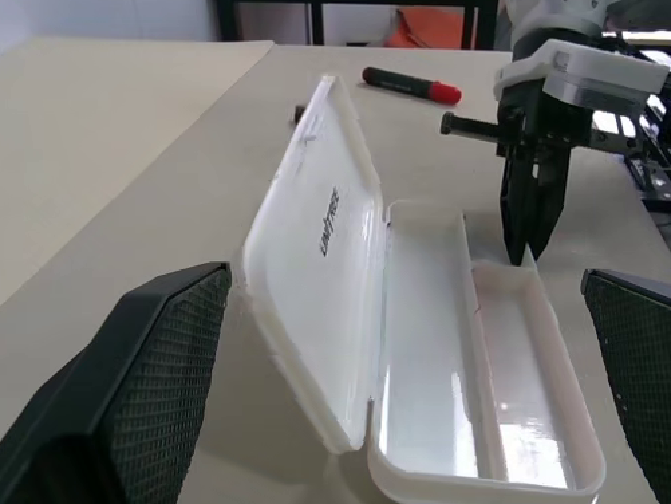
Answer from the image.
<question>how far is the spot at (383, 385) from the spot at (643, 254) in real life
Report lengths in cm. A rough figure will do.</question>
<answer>Around 19 cm</answer>
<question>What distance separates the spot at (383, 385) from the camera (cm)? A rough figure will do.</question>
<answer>Around 23 cm</answer>
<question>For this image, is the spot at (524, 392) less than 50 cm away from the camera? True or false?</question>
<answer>True</answer>
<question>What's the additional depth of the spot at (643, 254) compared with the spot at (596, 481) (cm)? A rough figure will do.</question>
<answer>Around 13 cm</answer>
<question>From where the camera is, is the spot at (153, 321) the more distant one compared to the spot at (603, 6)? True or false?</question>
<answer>False</answer>
